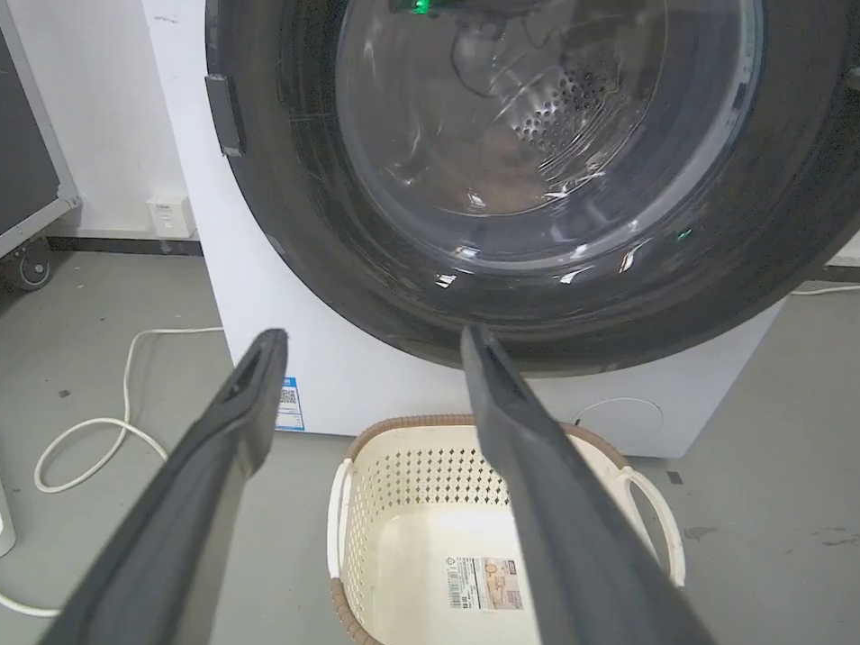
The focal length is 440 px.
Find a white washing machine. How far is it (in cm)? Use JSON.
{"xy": [568, 172], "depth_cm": 41.5}
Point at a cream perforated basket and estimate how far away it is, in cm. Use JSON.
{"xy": [420, 521], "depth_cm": 55.9}
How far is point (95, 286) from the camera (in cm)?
104.1
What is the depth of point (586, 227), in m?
0.422
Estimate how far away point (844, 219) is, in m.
0.315
